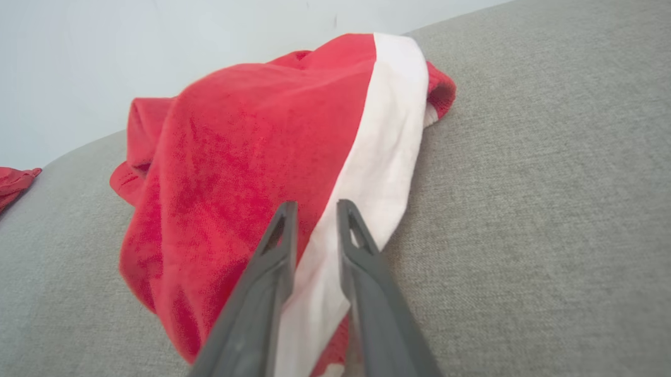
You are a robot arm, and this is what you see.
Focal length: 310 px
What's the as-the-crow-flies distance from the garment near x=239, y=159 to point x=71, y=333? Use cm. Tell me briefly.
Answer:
16.7 centimeters
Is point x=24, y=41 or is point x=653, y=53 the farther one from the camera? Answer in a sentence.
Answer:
That's point x=24, y=41.
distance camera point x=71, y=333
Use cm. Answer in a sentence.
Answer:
I'd say 17.1 centimeters.
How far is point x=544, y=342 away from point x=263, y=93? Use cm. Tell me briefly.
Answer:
About 13.6 centimeters.
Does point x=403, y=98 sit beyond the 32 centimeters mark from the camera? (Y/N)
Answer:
N
